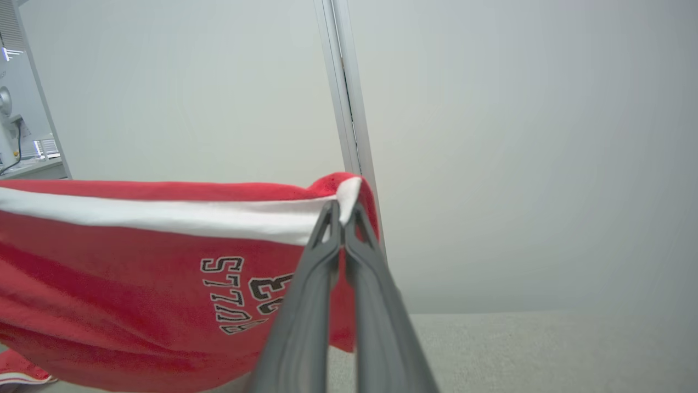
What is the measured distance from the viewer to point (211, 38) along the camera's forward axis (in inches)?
26.02

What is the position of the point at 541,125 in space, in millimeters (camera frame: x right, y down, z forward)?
(396, -147, 544)

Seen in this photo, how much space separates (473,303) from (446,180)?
0.319m

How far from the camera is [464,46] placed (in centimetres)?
54.3

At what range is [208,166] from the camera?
2.443ft

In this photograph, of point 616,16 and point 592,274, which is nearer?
point 616,16

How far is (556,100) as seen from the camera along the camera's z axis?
0.527m

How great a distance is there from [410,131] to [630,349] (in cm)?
49.4

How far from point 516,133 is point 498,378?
1.520 feet

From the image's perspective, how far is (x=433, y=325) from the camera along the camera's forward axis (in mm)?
418

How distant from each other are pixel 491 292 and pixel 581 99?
1.510ft

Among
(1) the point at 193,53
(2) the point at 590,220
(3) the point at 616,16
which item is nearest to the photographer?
(3) the point at 616,16

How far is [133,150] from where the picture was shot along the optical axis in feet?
2.586

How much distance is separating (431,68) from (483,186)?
0.282 metres

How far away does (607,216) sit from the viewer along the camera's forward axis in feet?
1.804

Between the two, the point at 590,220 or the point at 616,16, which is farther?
the point at 590,220

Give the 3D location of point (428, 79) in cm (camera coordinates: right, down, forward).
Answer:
(17.0, -25.2, 57.5)

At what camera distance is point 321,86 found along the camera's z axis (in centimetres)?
63.0

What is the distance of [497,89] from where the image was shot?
0.548 m

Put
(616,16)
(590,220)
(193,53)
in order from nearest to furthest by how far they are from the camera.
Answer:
(616,16)
(590,220)
(193,53)

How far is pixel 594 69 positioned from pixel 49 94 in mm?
1507

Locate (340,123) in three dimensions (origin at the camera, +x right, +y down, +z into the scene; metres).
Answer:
(-0.022, -0.174, 0.639)
